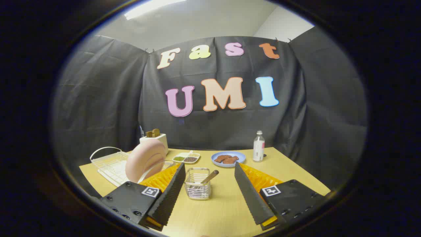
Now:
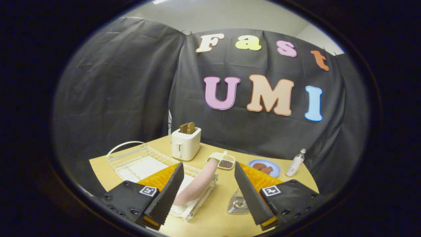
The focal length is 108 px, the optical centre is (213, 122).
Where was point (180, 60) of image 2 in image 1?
[144, 78]
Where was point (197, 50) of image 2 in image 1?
[158, 66]
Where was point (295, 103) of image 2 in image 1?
[248, 95]
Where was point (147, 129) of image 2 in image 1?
[122, 142]
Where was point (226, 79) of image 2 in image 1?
[183, 89]
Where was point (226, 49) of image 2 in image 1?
[181, 62]
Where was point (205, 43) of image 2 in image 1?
[164, 59]
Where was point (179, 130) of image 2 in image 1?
[146, 136]
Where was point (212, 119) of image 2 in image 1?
[178, 126]
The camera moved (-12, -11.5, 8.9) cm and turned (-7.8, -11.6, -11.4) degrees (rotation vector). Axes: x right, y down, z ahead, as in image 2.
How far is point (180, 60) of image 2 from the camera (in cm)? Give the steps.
Same point in image 1: (144, 78)
Lens distortion: too large to triangulate
Depth by eye ≈ 94.6 cm
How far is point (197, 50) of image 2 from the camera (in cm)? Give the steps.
Same point in image 1: (158, 66)
Lens distortion: too large to triangulate
Depth by eye ≈ 90.5 cm
